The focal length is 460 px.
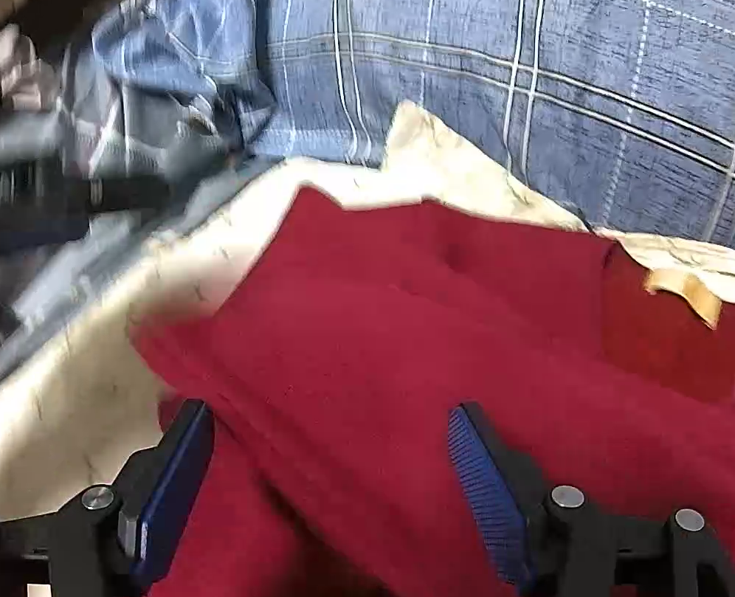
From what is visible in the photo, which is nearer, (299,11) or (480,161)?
(480,161)

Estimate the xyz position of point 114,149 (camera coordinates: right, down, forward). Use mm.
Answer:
(-220, -132, 340)

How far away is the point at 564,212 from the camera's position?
0.887ft

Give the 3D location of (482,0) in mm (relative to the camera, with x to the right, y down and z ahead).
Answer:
(81, -195, 247)

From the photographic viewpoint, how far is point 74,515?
0.061 metres

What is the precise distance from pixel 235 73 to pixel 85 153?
154 mm

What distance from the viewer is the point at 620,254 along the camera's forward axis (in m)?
0.227

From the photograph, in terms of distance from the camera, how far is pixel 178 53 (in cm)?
37.7

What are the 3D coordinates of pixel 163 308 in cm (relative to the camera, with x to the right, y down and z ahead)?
(-11.3, 0.6, 23.6)

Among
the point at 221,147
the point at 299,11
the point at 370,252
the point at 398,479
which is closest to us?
the point at 398,479

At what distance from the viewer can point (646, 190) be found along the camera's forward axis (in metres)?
0.231

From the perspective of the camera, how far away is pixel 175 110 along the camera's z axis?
0.379 m

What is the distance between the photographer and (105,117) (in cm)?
34.4

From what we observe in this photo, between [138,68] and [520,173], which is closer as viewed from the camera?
[520,173]

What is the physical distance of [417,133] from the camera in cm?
29.0

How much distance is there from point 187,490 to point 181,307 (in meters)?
0.166

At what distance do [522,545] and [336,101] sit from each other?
34.9cm

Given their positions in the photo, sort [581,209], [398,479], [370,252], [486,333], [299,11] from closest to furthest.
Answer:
1. [398,479]
2. [486,333]
3. [370,252]
4. [581,209]
5. [299,11]

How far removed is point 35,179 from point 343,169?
25.9cm

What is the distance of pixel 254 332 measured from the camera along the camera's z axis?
0.174 metres

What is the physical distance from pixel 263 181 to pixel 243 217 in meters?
0.051

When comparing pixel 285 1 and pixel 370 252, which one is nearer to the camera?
pixel 370 252

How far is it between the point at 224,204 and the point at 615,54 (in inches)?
11.60
